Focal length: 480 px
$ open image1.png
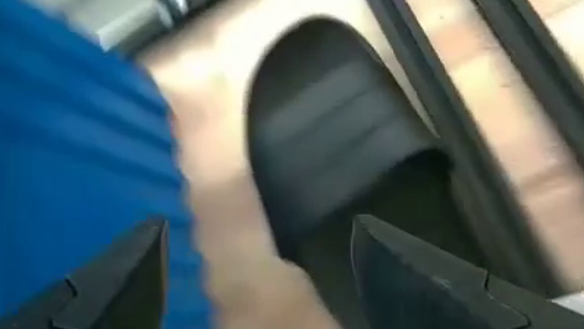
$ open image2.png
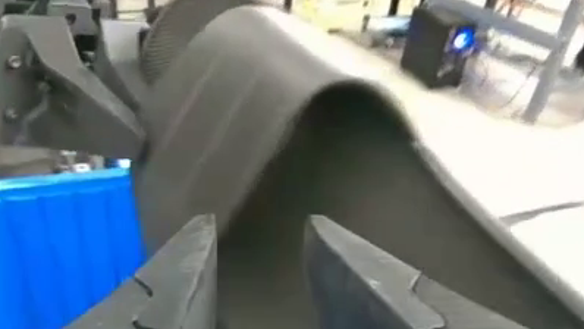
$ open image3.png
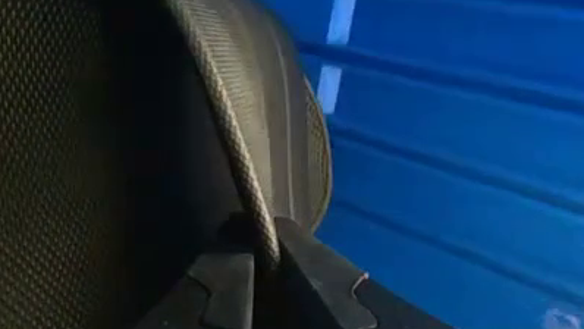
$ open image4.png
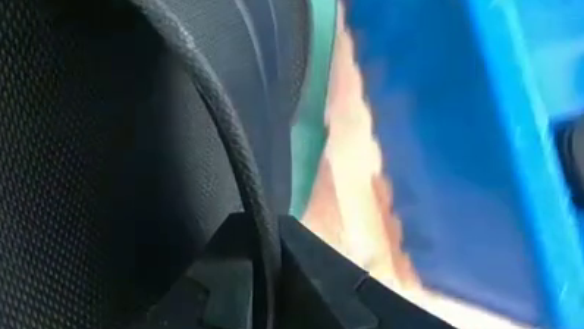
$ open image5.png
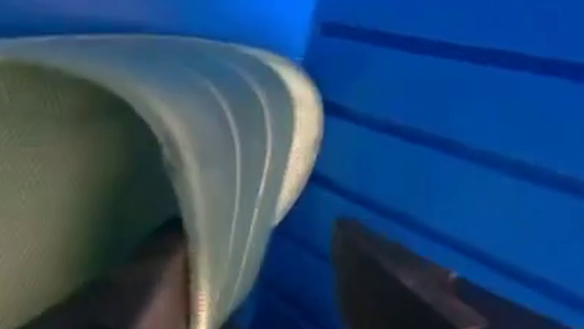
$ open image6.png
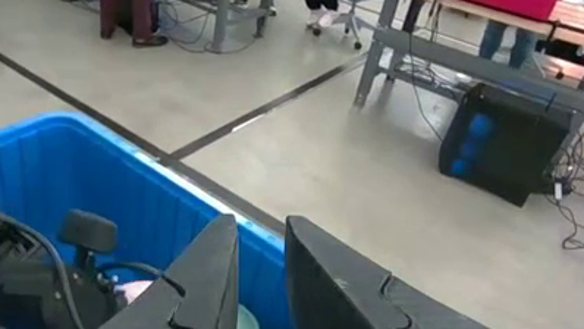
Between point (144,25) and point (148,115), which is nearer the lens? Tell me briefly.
From the camera's viewpoint, the closer of point (148,115) and point (144,25) is point (148,115).
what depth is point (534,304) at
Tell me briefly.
Point (534,304) lies at roughly 2.104 meters from the camera.
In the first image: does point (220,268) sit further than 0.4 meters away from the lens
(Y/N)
N
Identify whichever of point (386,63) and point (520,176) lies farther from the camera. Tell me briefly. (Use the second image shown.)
Looking at point (386,63) and point (520,176), the one further back is point (386,63).
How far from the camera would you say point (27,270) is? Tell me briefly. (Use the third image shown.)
Seen from the camera, point (27,270) lies at a depth of 0.123 meters.
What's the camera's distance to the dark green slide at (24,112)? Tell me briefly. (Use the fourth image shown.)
Looking through the camera, the dark green slide at (24,112) is about 0.101 meters away.
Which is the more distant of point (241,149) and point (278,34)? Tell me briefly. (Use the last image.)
Of point (241,149) and point (278,34), the more distant from the viewpoint is point (278,34).
